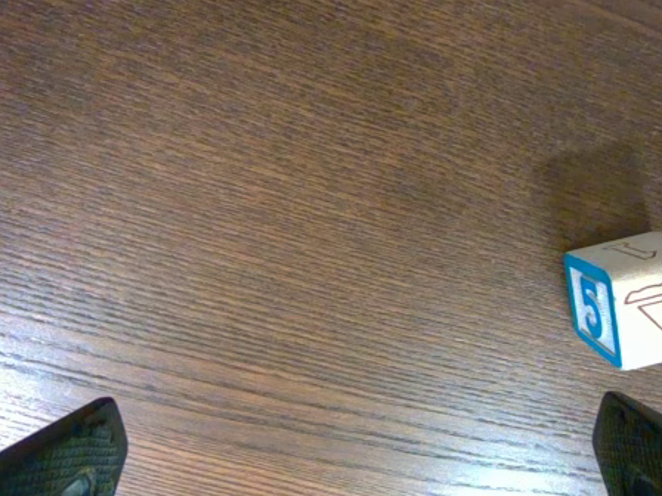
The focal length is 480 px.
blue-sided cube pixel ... (646, 298)
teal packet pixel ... Not in view.
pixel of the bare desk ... (259, 207)
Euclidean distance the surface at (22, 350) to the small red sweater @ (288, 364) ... No small red sweater visible.
